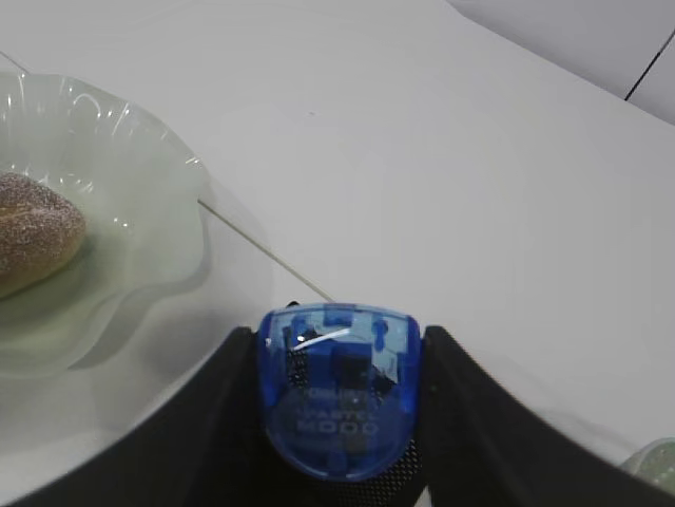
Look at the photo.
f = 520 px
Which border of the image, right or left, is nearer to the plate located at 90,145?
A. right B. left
B. left
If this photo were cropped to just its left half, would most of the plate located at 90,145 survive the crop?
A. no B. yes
B. yes
